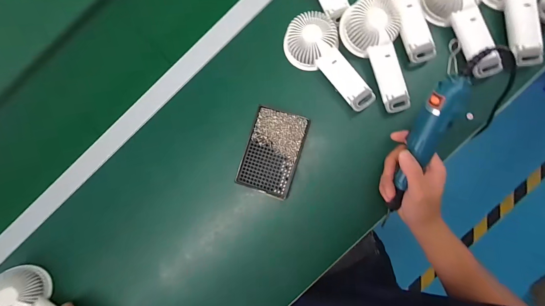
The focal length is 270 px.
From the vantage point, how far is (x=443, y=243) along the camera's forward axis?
37.0 cm

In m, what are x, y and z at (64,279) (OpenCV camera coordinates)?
(-0.352, 0.215, 0.459)

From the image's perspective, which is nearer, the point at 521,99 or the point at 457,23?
the point at 457,23

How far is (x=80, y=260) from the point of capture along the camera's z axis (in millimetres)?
464

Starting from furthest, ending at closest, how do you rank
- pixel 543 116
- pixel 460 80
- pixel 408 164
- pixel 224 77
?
pixel 543 116 > pixel 224 77 > pixel 408 164 > pixel 460 80

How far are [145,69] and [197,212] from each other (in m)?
0.477

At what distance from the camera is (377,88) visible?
427 mm

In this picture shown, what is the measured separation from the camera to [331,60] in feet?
1.389

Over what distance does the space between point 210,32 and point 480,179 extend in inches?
43.79

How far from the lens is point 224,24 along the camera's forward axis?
0.482 meters

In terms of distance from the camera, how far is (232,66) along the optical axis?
1.615 feet

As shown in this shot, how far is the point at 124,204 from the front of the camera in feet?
1.598

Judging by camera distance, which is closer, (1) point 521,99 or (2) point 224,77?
(2) point 224,77

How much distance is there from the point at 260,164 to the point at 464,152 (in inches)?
38.42

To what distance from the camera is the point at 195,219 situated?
513mm

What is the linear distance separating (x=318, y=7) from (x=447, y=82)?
0.267 m

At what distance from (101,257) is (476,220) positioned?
4.026 ft

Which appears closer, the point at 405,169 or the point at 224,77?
the point at 405,169

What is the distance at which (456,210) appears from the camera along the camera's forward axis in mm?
1051

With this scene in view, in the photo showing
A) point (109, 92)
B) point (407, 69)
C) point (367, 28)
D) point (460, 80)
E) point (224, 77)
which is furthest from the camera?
point (109, 92)

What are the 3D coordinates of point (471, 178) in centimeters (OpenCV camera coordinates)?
(76.8, 10.0, 104.6)

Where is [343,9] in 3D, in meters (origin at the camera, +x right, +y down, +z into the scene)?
(0.112, -0.228, 0.432)

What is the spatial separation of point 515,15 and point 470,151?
0.781 metres
